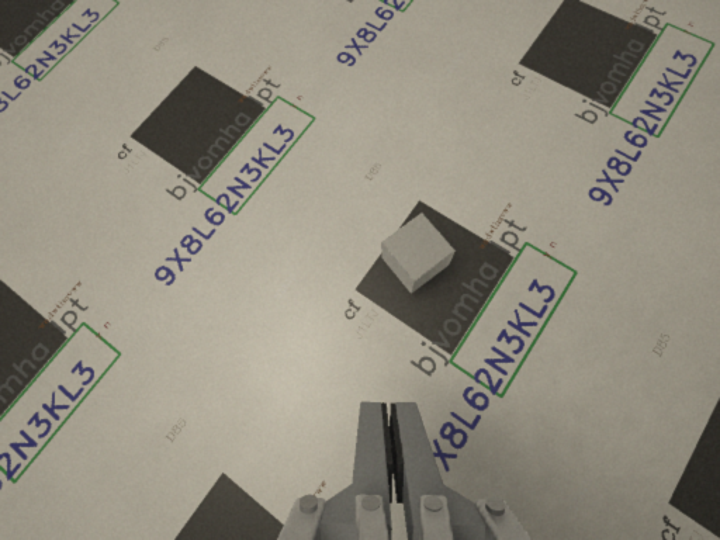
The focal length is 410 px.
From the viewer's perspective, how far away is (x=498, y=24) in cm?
29.6

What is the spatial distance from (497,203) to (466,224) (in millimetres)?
24

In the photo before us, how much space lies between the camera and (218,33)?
0.31 metres

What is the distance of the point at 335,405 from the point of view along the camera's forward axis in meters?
0.23

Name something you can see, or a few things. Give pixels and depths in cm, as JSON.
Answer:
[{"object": "block", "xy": [416, 252], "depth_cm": 22.3}]

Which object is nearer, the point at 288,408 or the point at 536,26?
the point at 288,408

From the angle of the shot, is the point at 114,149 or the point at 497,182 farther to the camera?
the point at 114,149

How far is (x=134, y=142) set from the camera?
288mm

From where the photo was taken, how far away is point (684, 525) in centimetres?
20.5

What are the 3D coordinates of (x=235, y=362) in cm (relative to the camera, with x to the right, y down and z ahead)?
(-7.3, 5.4, 24.2)

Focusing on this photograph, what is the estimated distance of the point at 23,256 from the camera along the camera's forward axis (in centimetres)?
26.9

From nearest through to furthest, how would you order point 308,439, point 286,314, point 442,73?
point 308,439
point 286,314
point 442,73

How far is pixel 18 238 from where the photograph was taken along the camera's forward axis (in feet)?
0.90

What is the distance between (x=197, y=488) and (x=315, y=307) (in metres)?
0.12

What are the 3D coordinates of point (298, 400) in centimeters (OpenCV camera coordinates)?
(-3.5, 7.4, 23.3)

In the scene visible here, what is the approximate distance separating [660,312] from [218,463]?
26.1cm

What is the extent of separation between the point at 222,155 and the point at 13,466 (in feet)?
0.72

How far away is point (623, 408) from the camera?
0.727 ft
